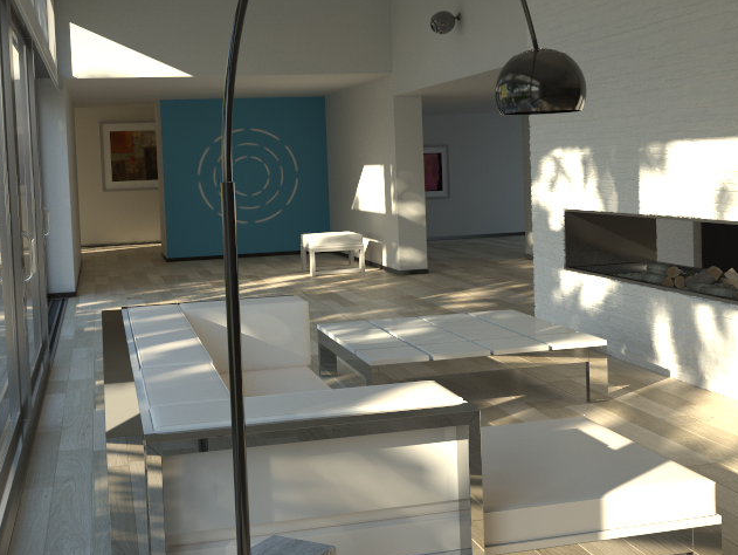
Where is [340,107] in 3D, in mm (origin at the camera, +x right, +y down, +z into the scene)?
(-370, -2238, 13530)

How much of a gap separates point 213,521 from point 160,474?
206 millimetres

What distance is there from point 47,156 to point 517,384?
6.37m

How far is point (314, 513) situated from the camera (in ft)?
8.11

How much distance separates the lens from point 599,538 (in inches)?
105

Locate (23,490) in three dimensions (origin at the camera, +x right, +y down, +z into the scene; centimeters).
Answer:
(-136, 83, 413)

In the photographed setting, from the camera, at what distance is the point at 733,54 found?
16.2 ft

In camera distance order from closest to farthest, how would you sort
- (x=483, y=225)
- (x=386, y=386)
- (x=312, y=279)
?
(x=386, y=386), (x=312, y=279), (x=483, y=225)

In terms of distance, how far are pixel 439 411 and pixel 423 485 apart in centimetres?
20

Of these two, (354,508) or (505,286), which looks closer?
(354,508)

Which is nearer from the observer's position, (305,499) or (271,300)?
(305,499)

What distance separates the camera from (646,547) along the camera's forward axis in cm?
271

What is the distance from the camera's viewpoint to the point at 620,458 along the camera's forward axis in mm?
2978

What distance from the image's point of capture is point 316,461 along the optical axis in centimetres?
246

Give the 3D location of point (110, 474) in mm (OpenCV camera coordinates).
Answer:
(-578, 439, 2343)

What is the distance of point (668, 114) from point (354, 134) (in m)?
7.60

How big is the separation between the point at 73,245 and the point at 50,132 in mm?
1186

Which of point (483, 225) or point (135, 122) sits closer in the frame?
point (483, 225)

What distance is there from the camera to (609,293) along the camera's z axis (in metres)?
6.35

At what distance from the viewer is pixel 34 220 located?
655 cm

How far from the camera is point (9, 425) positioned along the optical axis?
4.33m

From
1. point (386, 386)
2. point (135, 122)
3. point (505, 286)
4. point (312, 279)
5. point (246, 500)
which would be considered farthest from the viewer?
point (135, 122)

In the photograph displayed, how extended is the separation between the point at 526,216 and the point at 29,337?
801cm
